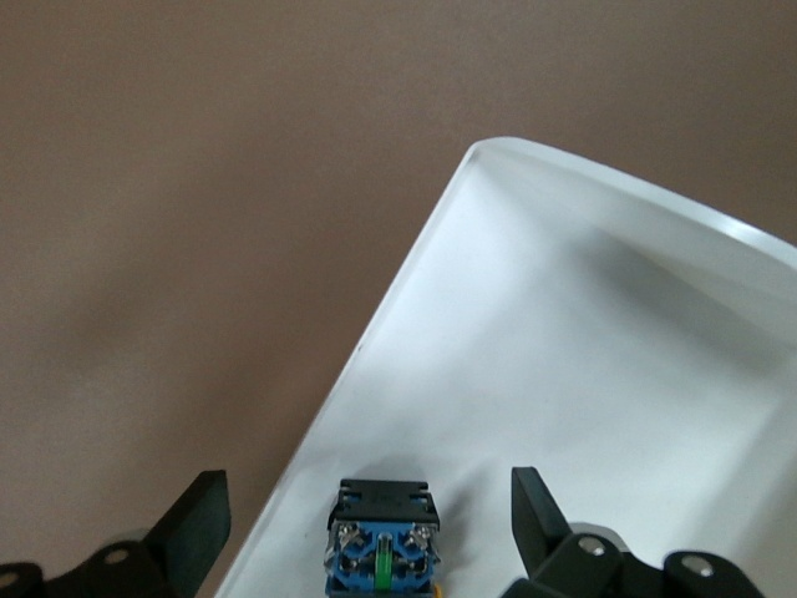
Operator: to get to the button at (382, 551), which way does the gripper go and how far on each axis
Robot: Right by 0.5cm, down by 1.4cm, back by 1.9cm.
